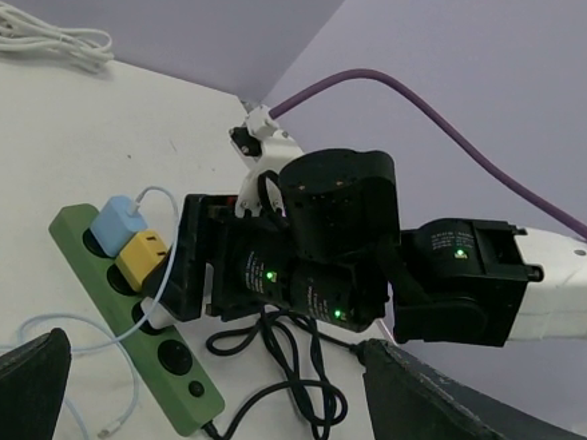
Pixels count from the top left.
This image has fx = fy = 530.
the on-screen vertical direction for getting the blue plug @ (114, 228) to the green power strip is down
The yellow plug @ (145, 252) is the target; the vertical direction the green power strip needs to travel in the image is up.
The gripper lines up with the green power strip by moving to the left.
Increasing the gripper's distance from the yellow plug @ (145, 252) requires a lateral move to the right.
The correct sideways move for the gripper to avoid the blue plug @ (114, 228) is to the right.
